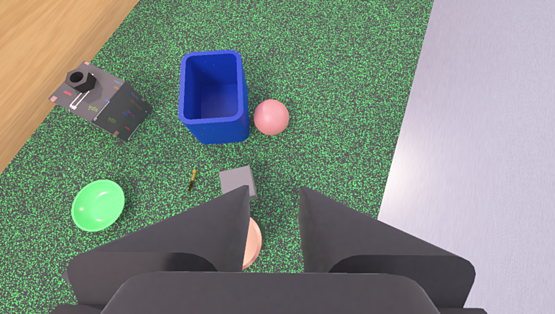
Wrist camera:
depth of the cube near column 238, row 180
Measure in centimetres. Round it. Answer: about 35 centimetres
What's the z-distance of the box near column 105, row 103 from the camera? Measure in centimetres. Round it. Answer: about 35 centimetres
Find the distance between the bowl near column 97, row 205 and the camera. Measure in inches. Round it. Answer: about 15 inches
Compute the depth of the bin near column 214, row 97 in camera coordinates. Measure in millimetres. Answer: about 452 millimetres
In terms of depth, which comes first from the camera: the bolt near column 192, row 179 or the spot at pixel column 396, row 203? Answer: the bolt near column 192, row 179
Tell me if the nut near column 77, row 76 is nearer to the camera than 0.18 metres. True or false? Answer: false
